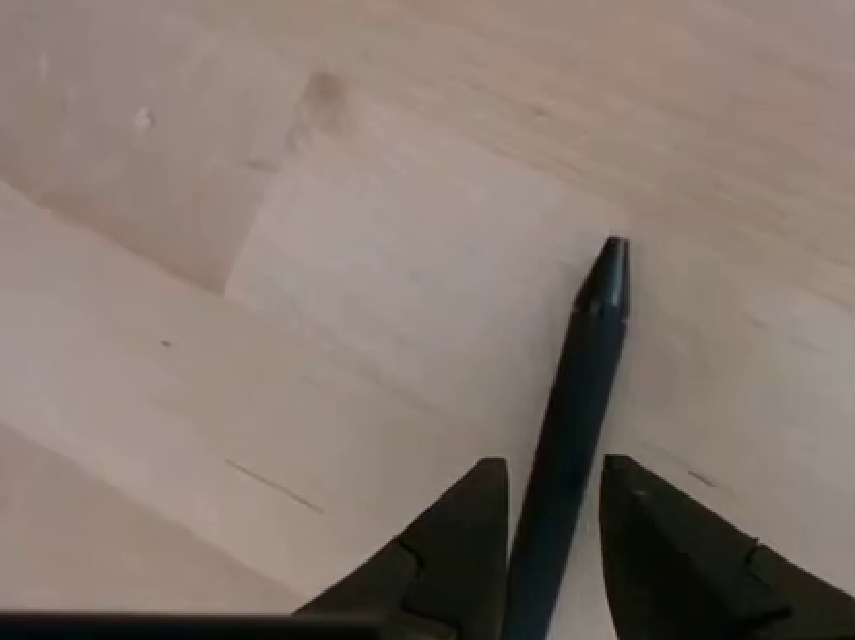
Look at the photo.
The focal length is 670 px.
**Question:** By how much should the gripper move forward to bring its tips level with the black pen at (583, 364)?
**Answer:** Looks like 0.015 m.

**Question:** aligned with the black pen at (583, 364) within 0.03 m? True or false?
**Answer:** true

